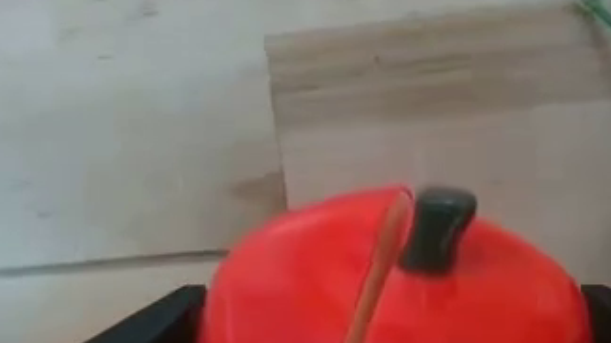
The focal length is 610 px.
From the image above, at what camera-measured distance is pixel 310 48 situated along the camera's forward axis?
121mm

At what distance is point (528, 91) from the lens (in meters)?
0.113

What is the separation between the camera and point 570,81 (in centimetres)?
11.1

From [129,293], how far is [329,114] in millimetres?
59

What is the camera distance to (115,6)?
12.8cm

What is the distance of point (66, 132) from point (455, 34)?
0.083 meters

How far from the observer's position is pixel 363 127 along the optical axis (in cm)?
12.1

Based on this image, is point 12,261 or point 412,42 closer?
point 412,42

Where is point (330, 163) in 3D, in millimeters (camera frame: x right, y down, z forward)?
(5, -2, 123)

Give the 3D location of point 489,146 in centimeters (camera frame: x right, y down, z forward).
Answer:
(3.5, -0.5, 11.6)

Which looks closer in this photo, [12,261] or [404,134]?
[404,134]

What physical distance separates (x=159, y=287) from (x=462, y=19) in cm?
8.3

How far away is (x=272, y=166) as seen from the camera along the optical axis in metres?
0.126

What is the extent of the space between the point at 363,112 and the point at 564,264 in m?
0.049

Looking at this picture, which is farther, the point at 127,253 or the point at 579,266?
the point at 127,253

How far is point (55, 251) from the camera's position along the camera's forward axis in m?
0.139

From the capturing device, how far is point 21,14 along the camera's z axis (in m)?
0.133

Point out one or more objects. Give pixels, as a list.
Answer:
- dark stem (438, 225)
